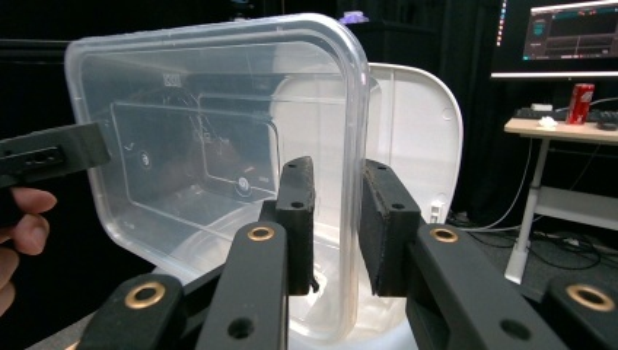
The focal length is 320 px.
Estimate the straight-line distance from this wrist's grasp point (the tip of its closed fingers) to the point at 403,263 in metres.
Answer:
0.04

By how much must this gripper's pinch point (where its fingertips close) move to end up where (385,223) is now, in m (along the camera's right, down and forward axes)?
(0.010, 0.005, -0.036)

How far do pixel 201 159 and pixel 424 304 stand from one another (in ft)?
0.58

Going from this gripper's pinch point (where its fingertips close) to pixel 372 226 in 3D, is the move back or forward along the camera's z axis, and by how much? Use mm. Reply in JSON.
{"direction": "back", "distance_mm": 28}

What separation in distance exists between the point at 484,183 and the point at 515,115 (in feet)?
1.98

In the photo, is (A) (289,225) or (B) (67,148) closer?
(A) (289,225)

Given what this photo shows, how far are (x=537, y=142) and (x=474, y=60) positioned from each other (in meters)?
0.55

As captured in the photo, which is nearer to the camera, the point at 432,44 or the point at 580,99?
the point at 580,99

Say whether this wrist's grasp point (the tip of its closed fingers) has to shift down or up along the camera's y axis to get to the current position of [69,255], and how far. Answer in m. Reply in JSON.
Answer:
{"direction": "down", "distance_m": 0.199}

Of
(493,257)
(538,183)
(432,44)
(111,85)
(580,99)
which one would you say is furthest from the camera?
(432,44)

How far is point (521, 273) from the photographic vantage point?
145.7 centimetres

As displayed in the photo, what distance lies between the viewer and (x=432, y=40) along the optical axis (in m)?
1.75

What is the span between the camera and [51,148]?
6.30 inches

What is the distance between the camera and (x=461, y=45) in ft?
5.81

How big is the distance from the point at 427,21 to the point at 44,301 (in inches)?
82.09

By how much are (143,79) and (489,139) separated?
1952 millimetres

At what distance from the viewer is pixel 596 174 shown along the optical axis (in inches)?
56.74

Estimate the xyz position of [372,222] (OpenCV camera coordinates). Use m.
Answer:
(0.017, 0.013, 0.085)

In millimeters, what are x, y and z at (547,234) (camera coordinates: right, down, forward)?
(1350, 335, 1777)

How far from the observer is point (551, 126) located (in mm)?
1146

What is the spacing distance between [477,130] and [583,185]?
56.2 cm

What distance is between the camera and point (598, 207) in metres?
1.42

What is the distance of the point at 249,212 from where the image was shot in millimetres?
212

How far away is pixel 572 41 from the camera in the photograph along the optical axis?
129.8 cm

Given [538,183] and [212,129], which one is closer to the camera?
[212,129]

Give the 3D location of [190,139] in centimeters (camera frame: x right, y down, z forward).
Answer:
(-7.8, -2.3, 20.8)

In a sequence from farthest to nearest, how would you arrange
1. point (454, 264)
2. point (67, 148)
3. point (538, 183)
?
point (538, 183) > point (67, 148) > point (454, 264)
